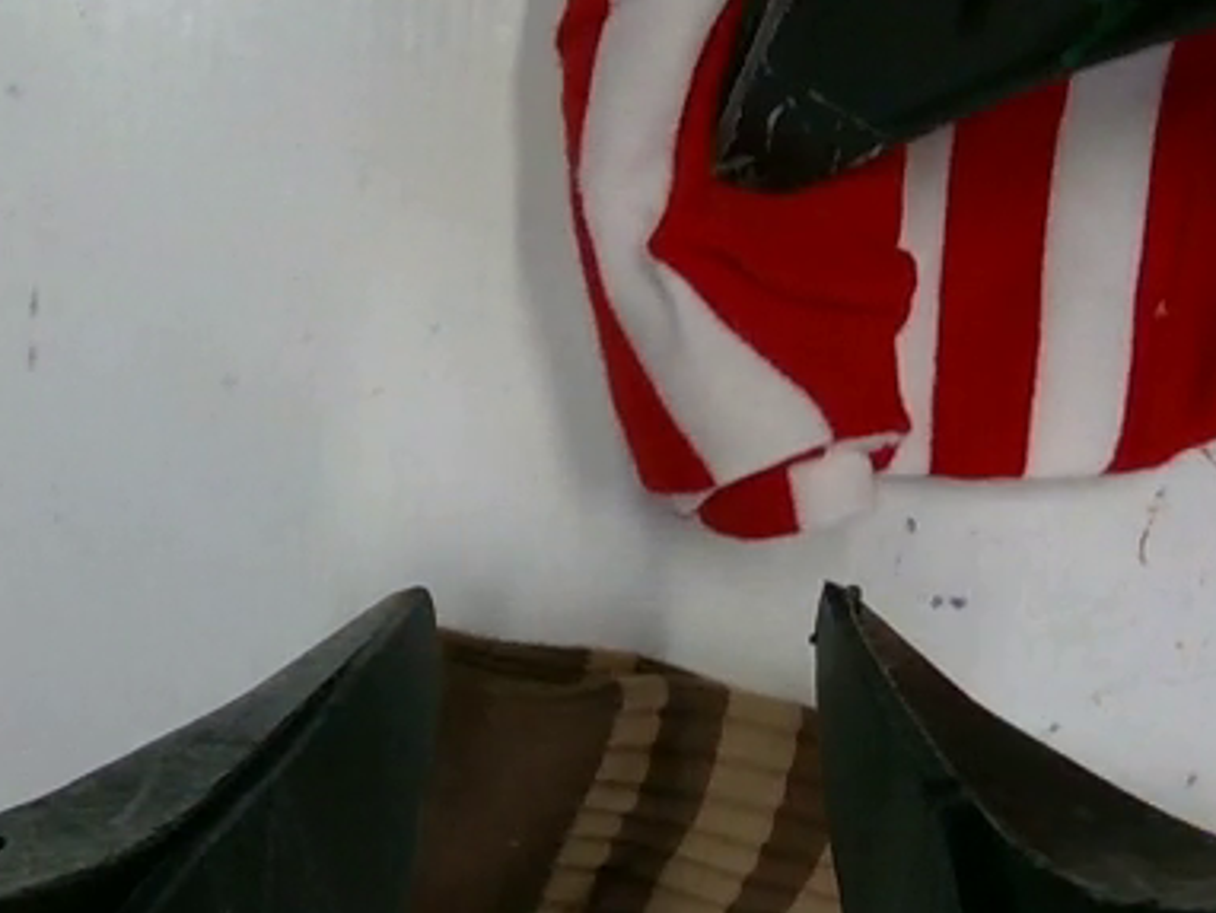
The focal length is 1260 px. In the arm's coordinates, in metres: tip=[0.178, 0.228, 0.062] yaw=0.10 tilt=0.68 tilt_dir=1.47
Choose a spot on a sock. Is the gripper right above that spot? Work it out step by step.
Sock: pixel (1074, 284)
Where the gripper would land: (583, 515)
Offset right in the picture ≈ 0.075 m
Offset up in the picture ≈ 0.037 m
Picture right, in the arm's axes = (cos(yaw), sin(yaw)) = (cos(0.10), sin(0.10)) = (0.995, 0.100)
Picture up, in the arm's axes = (-sin(yaw), cos(yaw)) = (-0.100, 0.995)
Move = offset right * picture right + offset up * picture up = 0.075 * (0.995, 0.100) + 0.037 * (-0.100, 0.995) = (0.071, 0.044) m
Target = tip + move = (0.178, 0.228) + (0.071, 0.044) = (0.249, 0.272) m
Length of the move = sqrt(0.071^2 + 0.044^2) = 0.084 m
Lined up (within 0.02 m)? 0.084 >= 0.02, so no
